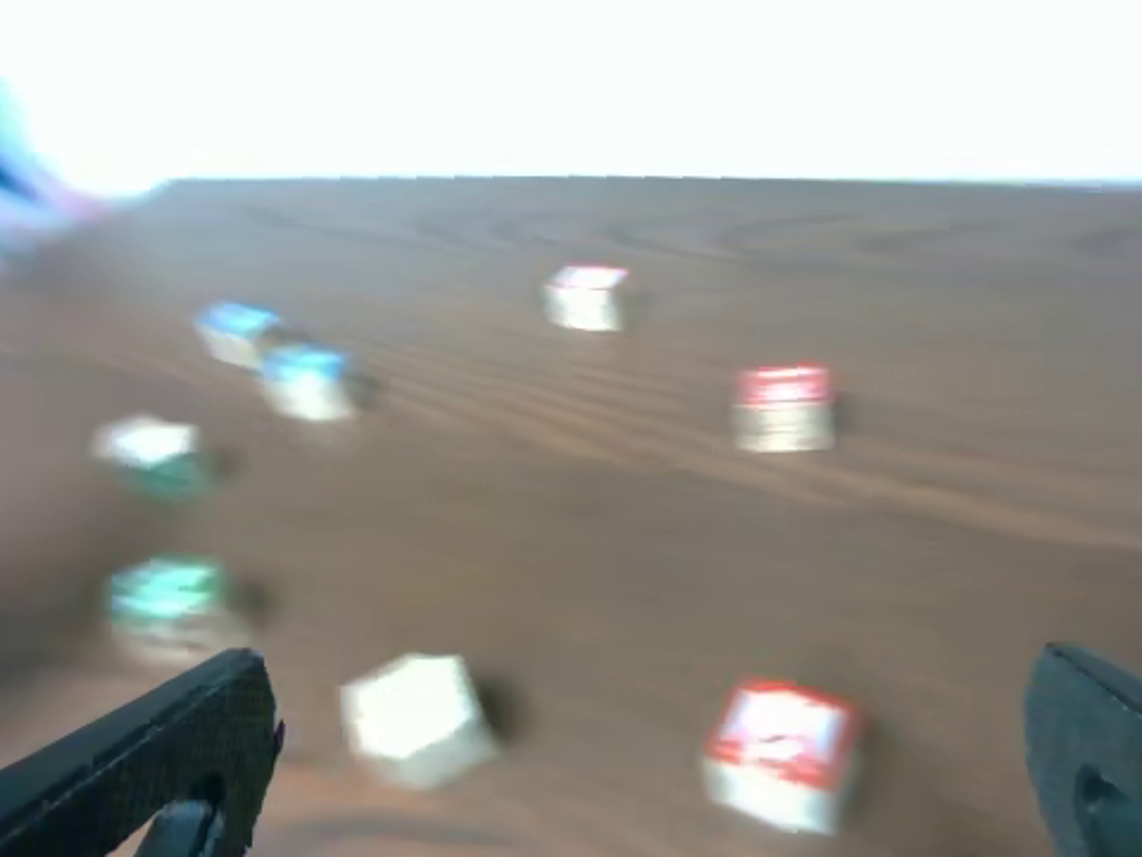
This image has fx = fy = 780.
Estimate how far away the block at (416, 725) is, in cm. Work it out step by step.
Real size ≈ 4.6 cm
Opposite edges: (388, 667), (445, 782)
Size in pixels = √((445 - 388)² + (782 - 667)²) = 128 px
Depth = focal length · real size / size in pixels = 780 · 4.6 / 128 = 28.0 cm
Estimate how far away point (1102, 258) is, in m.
0.456
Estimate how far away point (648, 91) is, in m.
0.659
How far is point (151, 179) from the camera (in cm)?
102.5
